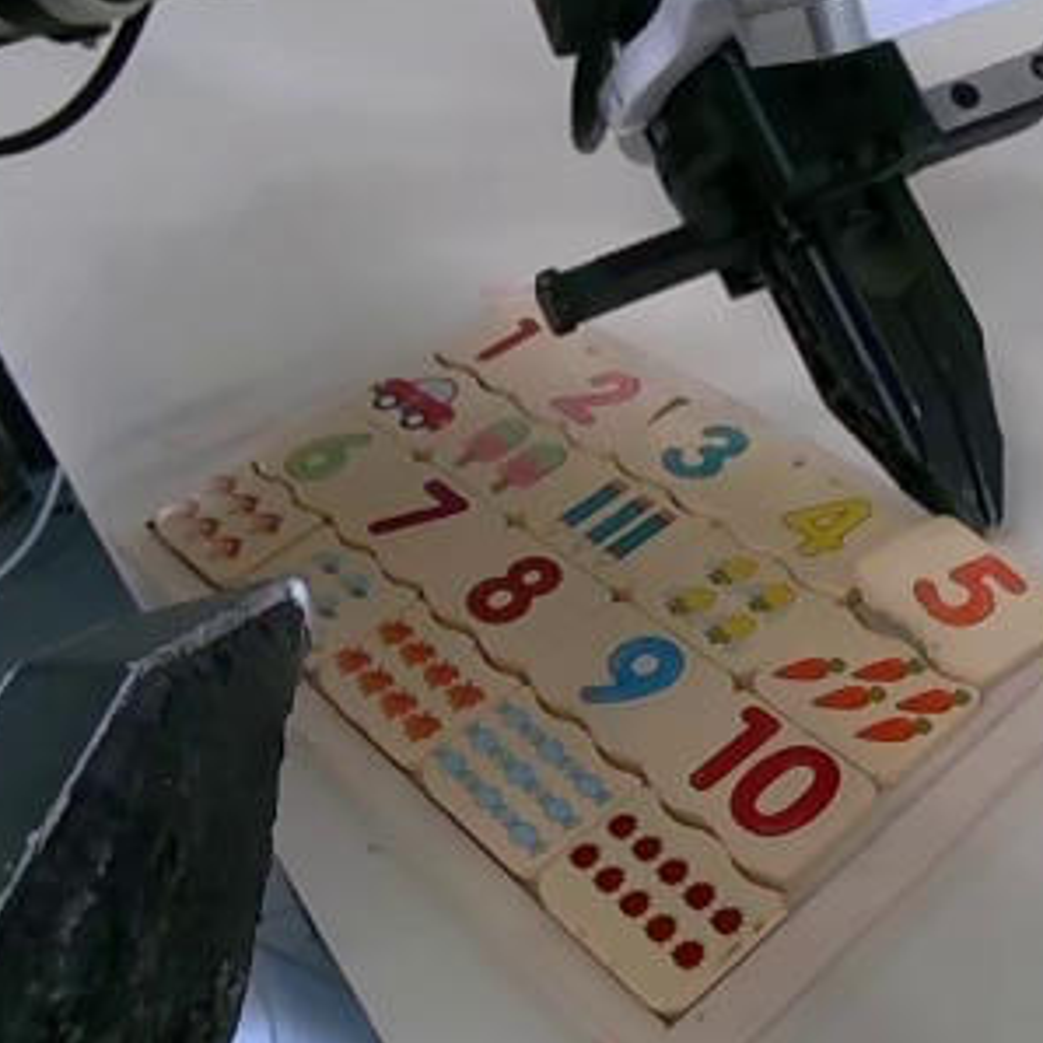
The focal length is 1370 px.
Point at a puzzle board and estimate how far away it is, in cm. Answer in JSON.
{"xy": [666, 684], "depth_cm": 26.3}
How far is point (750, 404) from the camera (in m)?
0.328
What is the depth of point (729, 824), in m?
0.238
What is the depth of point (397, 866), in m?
0.244
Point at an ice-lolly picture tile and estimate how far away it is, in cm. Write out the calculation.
Pixel: (652, 894)
Edge pixels: (600, 956), (717, 840)
Size in pixels = sqrt((717 - 600)**2 + (956 - 840)**2) = 165 px
True size ~ 2.8 cm
Depth = focal length * true size / size in pixels = 1370 * 2.8 / 165 = 23.2 cm
